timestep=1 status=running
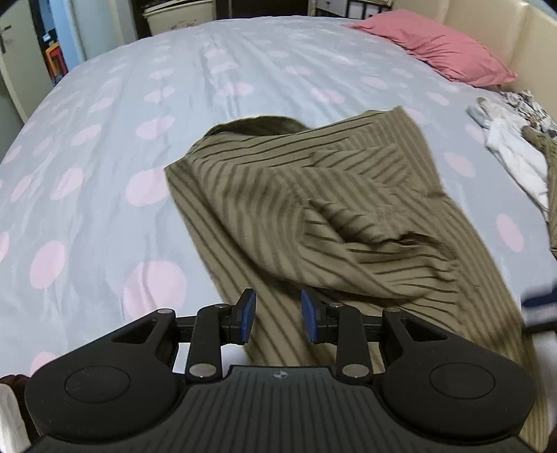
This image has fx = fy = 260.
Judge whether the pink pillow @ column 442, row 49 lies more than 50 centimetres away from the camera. yes
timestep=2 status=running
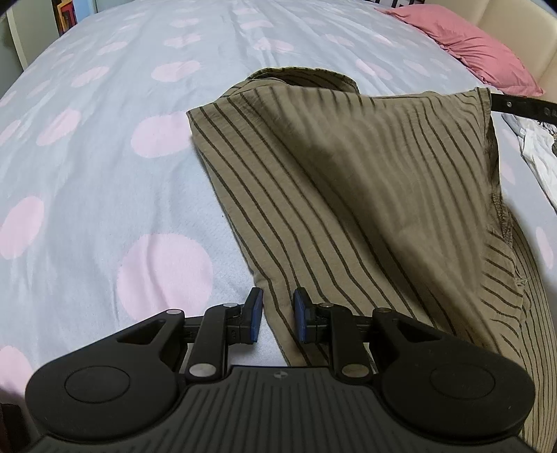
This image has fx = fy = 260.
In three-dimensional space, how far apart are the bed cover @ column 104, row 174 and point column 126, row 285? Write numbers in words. twelve centimetres
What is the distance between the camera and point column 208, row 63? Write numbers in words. thirty-two centimetres
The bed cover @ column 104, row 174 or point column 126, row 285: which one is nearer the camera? point column 126, row 285
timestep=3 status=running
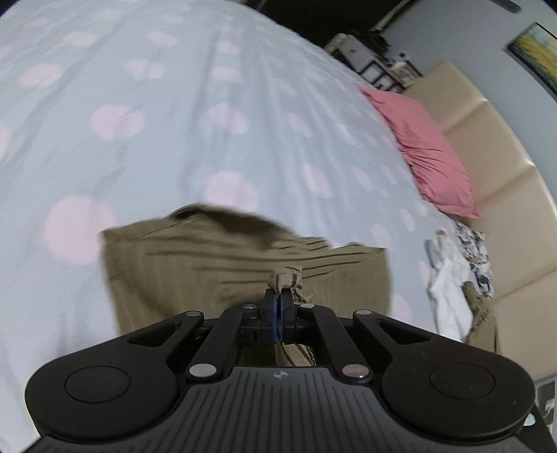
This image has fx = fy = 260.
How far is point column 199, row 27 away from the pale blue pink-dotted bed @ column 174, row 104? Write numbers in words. thirty-eight centimetres
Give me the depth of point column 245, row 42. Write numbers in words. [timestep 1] sixty-eight centimetres
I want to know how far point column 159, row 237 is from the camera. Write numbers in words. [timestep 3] nineteen centimetres
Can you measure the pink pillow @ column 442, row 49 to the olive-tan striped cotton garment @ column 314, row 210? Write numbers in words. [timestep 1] ninety-eight centimetres
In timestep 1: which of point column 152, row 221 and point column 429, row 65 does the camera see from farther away point column 429, row 65
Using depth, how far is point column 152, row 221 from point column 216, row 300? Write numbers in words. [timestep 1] thirteen centimetres
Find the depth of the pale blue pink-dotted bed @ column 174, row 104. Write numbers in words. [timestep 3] thirty-three centimetres
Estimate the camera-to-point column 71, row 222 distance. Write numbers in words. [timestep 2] seventeen centimetres
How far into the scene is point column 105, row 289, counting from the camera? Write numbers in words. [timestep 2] fifteen centimetres
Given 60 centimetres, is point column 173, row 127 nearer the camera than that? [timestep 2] yes
